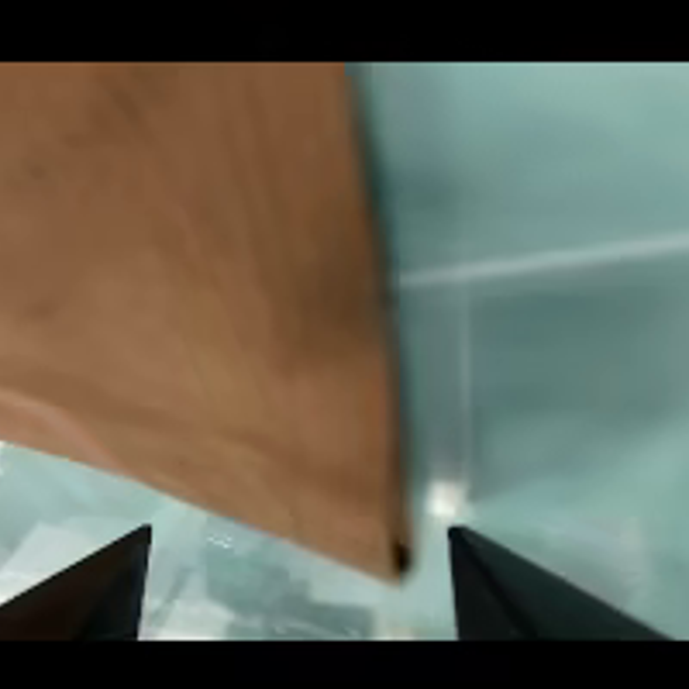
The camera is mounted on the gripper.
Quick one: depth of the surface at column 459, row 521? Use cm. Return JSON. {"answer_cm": 20.8}
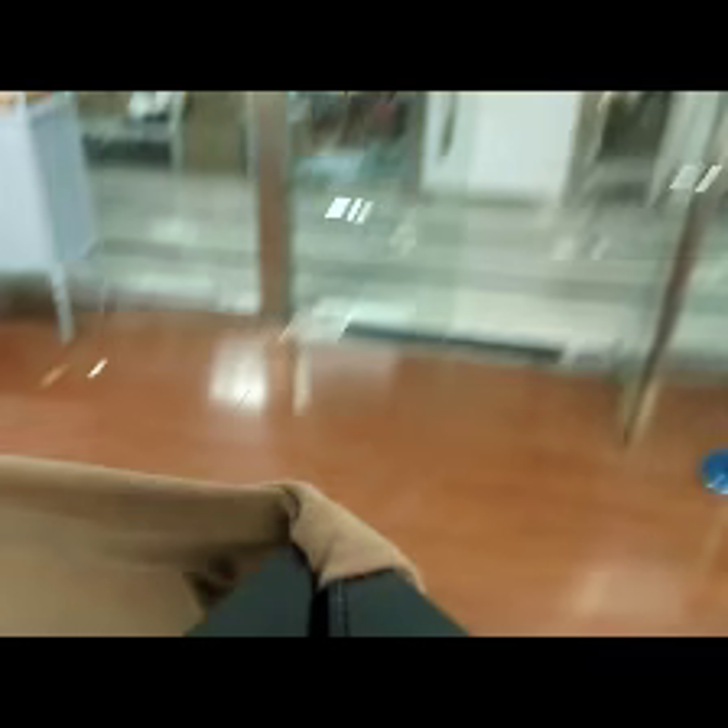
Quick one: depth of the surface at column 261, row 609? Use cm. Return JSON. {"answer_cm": 14.2}
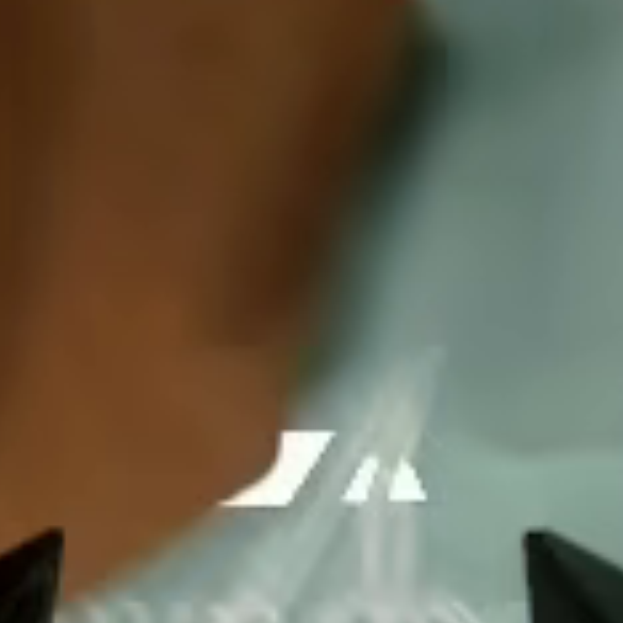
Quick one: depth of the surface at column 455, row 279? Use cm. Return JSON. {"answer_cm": 17.4}
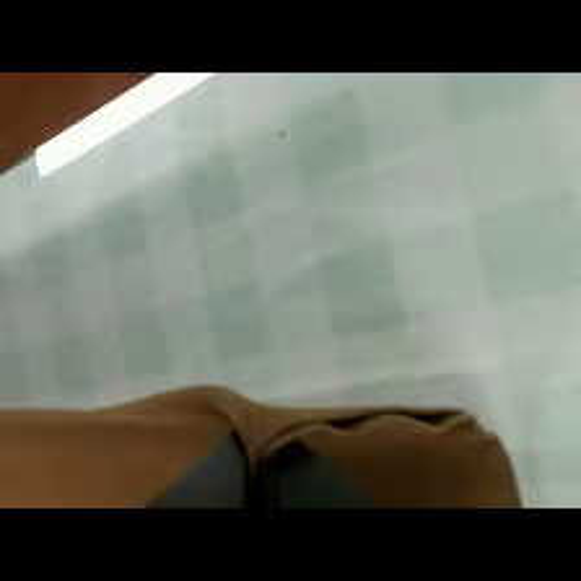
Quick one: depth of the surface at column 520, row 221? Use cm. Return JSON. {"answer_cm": 25.4}
